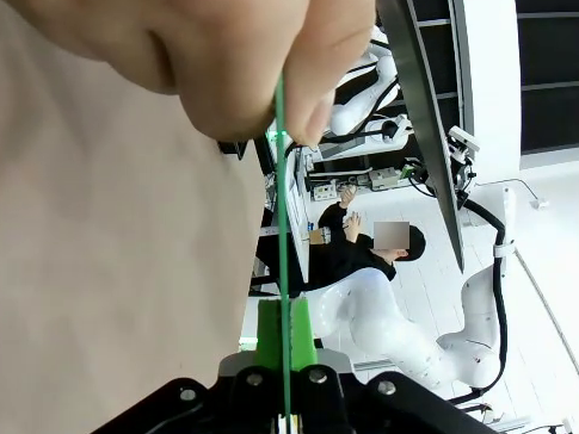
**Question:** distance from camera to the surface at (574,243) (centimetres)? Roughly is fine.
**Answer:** Maybe 390 centimetres.

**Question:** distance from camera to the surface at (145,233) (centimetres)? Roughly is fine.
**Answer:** Maybe 39 centimetres.

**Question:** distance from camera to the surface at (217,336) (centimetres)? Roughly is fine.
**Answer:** Maybe 53 centimetres.

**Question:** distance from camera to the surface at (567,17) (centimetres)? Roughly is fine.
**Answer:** Maybe 390 centimetres.

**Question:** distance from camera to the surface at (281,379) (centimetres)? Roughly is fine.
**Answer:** Maybe 11 centimetres.

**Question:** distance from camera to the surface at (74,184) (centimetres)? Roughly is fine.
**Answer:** Maybe 29 centimetres.

